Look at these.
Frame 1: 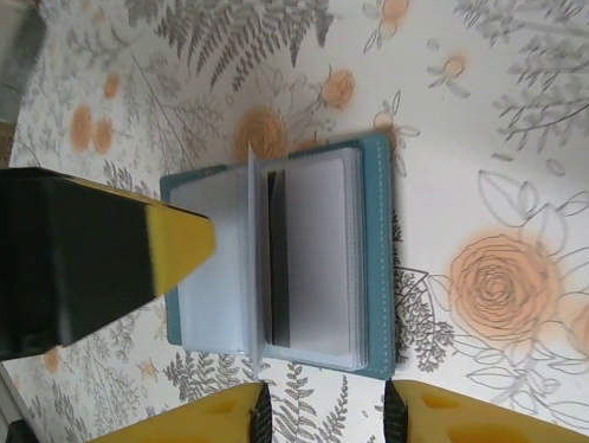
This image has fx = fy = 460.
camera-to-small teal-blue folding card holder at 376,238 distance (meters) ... 0.193
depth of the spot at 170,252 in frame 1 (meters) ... 0.179
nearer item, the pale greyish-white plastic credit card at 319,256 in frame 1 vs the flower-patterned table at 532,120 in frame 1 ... flower-patterned table
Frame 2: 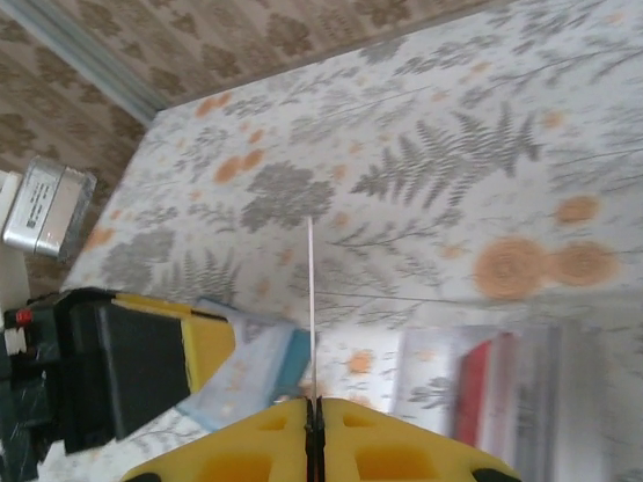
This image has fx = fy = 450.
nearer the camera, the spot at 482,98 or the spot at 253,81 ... spot at 482,98
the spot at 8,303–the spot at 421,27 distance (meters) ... 0.463
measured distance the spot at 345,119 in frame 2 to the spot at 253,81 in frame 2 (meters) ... 0.252
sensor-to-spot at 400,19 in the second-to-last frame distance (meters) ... 0.199
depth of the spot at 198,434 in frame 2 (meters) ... 0.374
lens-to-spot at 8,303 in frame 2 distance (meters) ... 0.188
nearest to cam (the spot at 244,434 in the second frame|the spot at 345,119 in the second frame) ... spot at 244,434 in the second frame
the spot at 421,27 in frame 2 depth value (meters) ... 0.489
